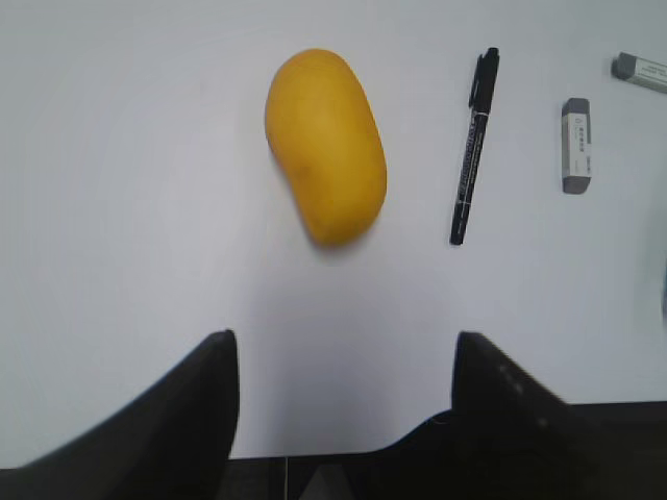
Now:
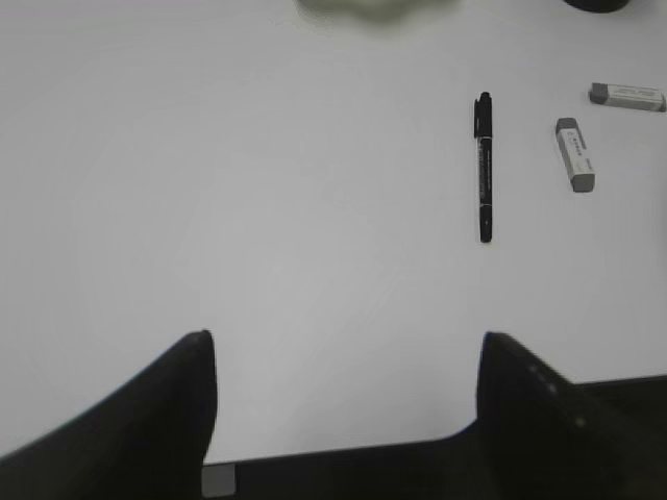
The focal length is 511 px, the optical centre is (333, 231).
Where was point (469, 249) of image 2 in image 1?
[435, 254]
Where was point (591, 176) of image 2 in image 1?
[586, 179]
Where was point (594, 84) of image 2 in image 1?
[622, 55]
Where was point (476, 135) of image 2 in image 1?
[471, 105]
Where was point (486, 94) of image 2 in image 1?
[494, 50]
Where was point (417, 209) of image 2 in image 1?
[386, 197]
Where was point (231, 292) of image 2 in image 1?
[163, 281]
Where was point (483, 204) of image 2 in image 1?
[460, 201]
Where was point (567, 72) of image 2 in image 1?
[596, 27]
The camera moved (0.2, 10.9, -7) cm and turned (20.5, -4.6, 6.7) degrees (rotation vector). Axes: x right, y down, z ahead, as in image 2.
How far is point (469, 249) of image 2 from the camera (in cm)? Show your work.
In image 1: (435, 254)
Lens distortion: small
Without the rotation = (435, 254) rotated by (-20.5, 4.6, -6.7) degrees = (503, 434)
Disparity in y = 434 - 249 = 185 px
Pixels from centre = 434 - 231 = 203 px
Depth = (focal length × move down - pixels from centre × move ahead) / disparity = (511 × 10.9 - 203 × (-7)) / 185 = (5569.9 - (-1421)) / 185 = 6990.9 / 185 = 37.8 cm
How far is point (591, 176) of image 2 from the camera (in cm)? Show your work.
In image 1: (586, 179)
Lens distortion: small
Without the rotation = (586, 179) rotated by (-20.5, 4.6, -6.7) degrees = (647, 332)
Disparity in y = 332 - 176 = 156 px
Pixels from centre = 332 - 231 = 101 px
Depth = (focal length × move down - pixels from centre × move ahead) / disparity = (511 × 10.9 - 101 × (-7)) / 156 = (5569.9 - (-707)) / 156 = 6276.9 / 156 = 40.2 cm
